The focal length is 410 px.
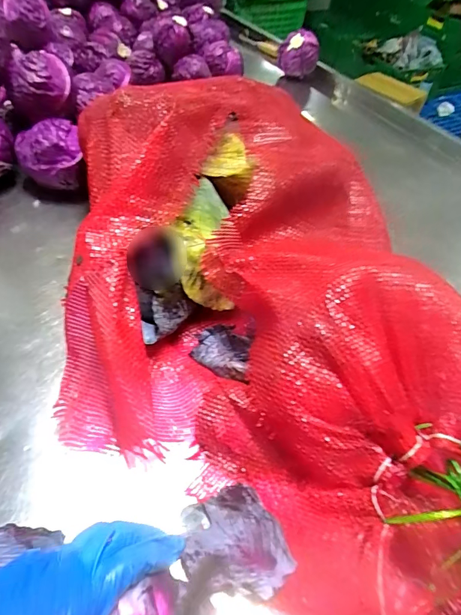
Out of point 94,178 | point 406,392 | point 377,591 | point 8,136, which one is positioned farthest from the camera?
point 8,136

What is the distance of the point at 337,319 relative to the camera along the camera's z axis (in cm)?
38.2

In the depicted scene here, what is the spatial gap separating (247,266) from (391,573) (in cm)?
33.3

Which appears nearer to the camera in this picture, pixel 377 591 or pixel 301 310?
pixel 377 591

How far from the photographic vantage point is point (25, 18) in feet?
3.861

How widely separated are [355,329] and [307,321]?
0.144 ft

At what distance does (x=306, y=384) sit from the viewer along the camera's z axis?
1.249 feet

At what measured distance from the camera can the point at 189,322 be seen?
53.5cm

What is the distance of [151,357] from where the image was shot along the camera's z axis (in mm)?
481

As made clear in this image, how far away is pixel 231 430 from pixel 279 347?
104 millimetres

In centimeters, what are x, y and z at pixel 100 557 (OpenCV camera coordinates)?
(-8.4, 16.0, 26.5)

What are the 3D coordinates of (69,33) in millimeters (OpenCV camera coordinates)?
(-469, -798, 1200)

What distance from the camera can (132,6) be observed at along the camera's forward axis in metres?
1.405

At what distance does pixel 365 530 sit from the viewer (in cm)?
35.7

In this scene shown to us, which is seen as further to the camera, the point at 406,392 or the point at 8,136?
the point at 8,136

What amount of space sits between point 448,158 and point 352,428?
123.2 cm

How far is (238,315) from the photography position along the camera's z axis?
1.790 feet

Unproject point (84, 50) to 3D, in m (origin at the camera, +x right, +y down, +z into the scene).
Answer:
(-0.391, -0.691, 1.108)

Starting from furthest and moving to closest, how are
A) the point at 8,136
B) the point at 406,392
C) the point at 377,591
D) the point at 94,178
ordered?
the point at 8,136 → the point at 94,178 → the point at 406,392 → the point at 377,591

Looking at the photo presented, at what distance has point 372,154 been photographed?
1.353 metres

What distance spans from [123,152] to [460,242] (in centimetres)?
61.9

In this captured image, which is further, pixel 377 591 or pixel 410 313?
pixel 410 313

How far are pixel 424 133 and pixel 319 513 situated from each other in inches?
50.41
